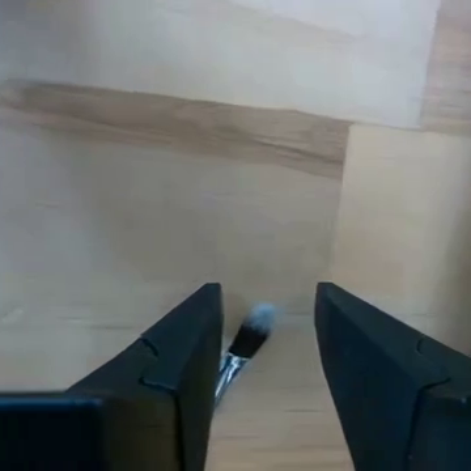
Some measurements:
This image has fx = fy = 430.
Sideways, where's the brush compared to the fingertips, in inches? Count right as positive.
-0.2
